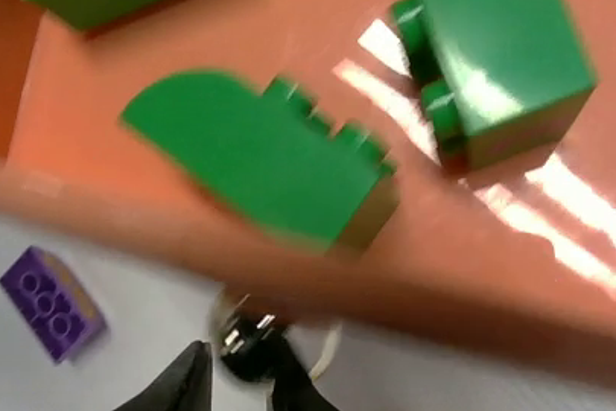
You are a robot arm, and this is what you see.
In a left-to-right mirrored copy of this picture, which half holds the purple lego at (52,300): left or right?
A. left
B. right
B.
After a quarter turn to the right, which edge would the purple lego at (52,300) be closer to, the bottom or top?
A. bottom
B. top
B.
